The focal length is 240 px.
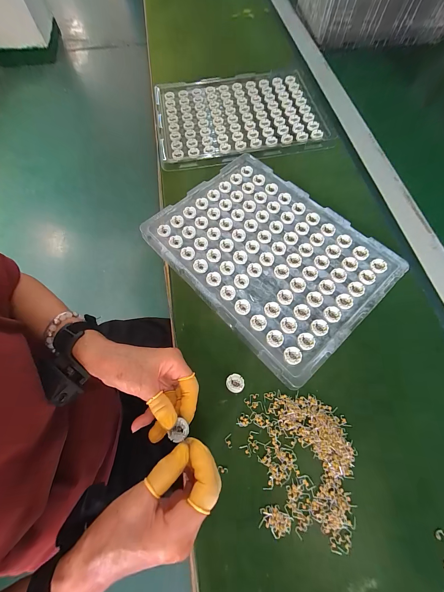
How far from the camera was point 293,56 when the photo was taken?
0.668 metres

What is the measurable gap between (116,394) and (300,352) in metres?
0.315

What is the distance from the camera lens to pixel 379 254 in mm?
361

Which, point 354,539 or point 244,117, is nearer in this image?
point 354,539

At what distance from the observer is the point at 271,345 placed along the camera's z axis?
1.042ft

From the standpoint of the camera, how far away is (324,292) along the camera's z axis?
34.4 centimetres

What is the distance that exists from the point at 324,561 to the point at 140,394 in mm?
255

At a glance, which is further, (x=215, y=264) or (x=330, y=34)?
(x=330, y=34)

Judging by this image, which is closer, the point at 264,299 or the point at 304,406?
the point at 304,406

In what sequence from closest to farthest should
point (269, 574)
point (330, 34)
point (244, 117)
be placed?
point (269, 574), point (244, 117), point (330, 34)

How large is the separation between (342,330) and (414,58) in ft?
2.925

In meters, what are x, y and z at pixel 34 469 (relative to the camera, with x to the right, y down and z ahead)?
(-0.189, 0.175, 0.237)

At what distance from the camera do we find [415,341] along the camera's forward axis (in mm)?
325

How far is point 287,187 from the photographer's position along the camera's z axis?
41.5 cm

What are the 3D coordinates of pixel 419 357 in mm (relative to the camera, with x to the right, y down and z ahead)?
(267, 83, 317)

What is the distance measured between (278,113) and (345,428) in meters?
0.589

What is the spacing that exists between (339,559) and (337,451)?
0.096 metres

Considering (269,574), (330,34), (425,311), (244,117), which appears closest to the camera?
(269,574)

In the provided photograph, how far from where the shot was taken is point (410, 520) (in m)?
0.252

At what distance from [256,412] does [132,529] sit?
16.3cm

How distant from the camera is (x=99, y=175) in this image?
62.83 inches

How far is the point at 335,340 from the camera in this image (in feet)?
1.024

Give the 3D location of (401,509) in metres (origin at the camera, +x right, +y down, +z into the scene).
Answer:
(0.195, 0.233, 0.256)
